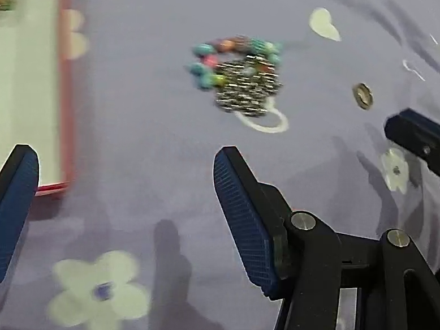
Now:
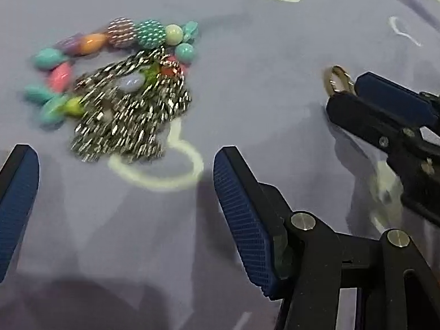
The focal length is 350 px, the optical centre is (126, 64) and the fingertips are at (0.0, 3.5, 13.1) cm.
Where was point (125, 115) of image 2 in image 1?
[245, 89]
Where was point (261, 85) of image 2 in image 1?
[316, 86]
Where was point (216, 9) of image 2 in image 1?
[290, 37]
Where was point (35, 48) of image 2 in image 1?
[194, 42]
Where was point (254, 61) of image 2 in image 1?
[311, 72]
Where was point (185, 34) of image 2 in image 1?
[275, 49]
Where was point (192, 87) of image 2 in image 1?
[279, 80]
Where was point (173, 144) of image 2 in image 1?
[270, 109]
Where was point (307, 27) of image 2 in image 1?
[344, 57]
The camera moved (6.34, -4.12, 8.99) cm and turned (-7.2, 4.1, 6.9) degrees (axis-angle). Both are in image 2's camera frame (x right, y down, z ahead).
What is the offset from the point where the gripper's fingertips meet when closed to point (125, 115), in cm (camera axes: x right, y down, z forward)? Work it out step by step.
Match in image 1: (245, 89)
Lens distortion: too large to triangulate
Depth: about 13.8 cm
Right of the camera = (x - centre x) * depth / focal length = (125 - 126) * 13.8 / 350 = 0.0 cm
Down from the camera = (y - centre y) * depth / focal length = (115 - 64) * 13.8 / 350 = 2.0 cm
Offset = (right, down, depth) - fingertips = (0.0, 2.0, 13.8) - (0.0, 3.5, 13.1) = (0.0, -1.5, 0.7) cm
Would the fingertips close on that exact spot? maybe
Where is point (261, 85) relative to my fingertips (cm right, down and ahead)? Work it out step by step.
Match in image 1: (316, 86)
Lens distortion: large, but it mostly cancels out here
Without the rotation = (316, 86) rotated by (7.2, -4.1, -6.9) degrees = (284, 21)
Shift in y = 21 - 85 = -64 px
Pixels from centre = 21 - 64 = -43 px
Depth = (focal length * move down - pixels from centre * move ahead) / shift = (350 * (-4.12) - (-43) * 8.99) / (-64) = (-1442 - (-386.57)) / (-64) = -1055.43 / (-64) = 16.5 cm
Right of the camera: about 6.7 cm
Down from the camera: about 1.0 cm
Offset = (right, down, depth) - fingertips = (6.7, 1.0, 16.5) - (0.0, 3.5, 13.1) = (6.7, -2.5, 3.4) cm
Would the fingertips close on that exact spot? no
